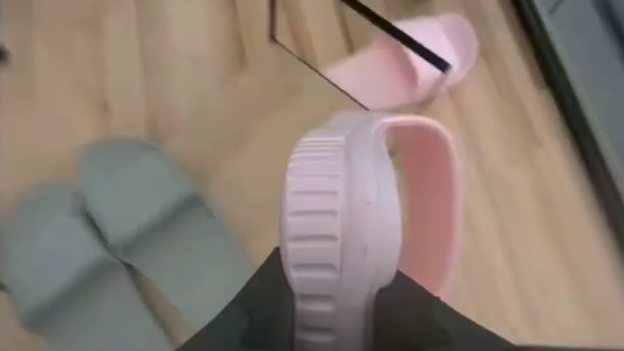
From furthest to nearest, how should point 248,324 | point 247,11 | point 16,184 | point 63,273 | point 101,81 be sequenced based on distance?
point 247,11, point 101,81, point 16,184, point 63,273, point 248,324

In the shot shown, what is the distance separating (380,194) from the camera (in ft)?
0.29

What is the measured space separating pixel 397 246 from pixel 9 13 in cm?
70.9

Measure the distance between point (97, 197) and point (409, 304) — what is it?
0.39 m

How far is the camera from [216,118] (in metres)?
0.49

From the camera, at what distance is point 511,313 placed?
486 millimetres

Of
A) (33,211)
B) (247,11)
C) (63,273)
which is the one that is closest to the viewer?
(63,273)

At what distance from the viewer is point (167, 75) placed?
56.0 cm

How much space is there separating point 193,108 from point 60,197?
0.659 feet

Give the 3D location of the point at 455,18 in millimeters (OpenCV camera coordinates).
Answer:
(191, -209, 586)

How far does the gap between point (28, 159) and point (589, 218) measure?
2.279 feet

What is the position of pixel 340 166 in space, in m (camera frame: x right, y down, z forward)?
(0.006, -0.002, 0.093)

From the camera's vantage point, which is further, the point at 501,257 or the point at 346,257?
the point at 501,257

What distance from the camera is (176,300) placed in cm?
40.3

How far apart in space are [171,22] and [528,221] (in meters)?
0.54

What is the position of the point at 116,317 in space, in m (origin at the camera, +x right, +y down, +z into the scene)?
(-0.188, 0.136, 0.389)

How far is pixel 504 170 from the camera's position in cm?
54.5

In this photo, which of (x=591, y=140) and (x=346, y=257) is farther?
(x=591, y=140)

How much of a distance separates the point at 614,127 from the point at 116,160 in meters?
1.73

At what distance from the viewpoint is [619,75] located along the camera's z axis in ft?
5.42

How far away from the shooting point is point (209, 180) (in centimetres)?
46.7

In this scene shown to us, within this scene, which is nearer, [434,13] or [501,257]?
[501,257]

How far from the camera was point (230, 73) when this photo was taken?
1.856 feet
